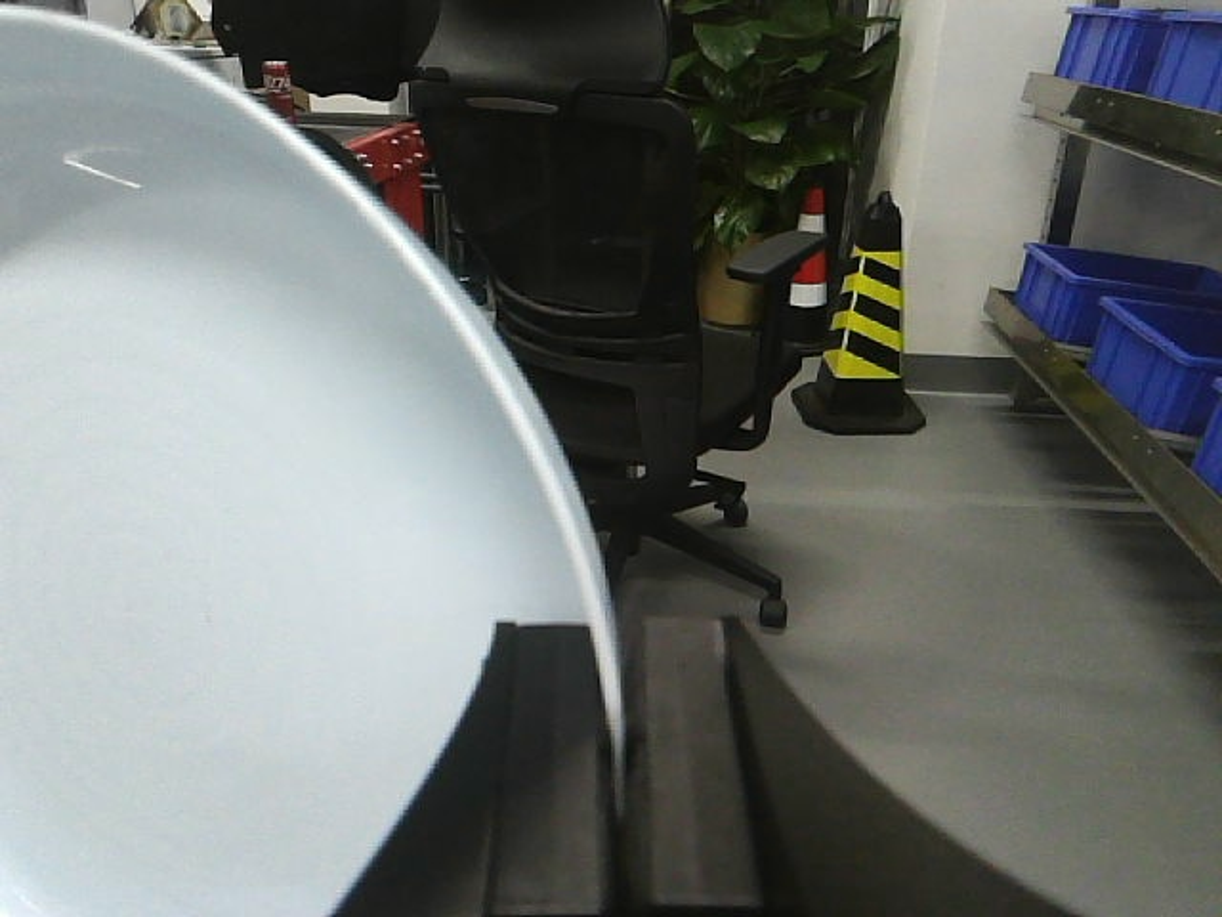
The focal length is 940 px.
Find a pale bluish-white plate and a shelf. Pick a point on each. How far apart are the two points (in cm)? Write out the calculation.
Pale bluish-white plate: pixel (231, 518), depth ~ 16.6 cm
Shelf: pixel (1117, 449), depth ~ 181.5 cm
Offset in the image plane ~ 103.4 cm
Depth offset = 181.5 - 16.6 = 164.9 cm
Straight-line distance = sqrt(offset in the image plane**2 + depth offset**2) = sqrt(103.4**2 + 164.9**2) = 194.6 cm
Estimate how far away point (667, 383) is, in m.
1.494
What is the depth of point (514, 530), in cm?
14.4
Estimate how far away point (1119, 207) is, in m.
2.447
